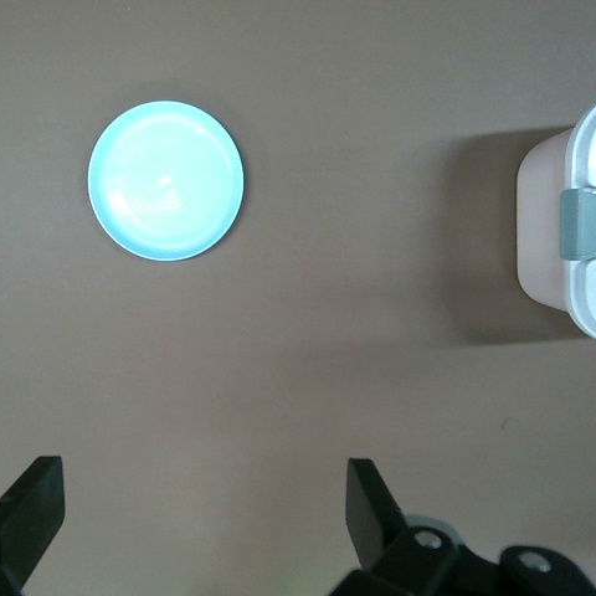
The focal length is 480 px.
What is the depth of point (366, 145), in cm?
57.6
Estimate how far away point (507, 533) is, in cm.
64.3
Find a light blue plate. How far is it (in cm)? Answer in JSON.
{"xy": [165, 183], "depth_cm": 58.2}
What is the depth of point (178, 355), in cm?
61.7
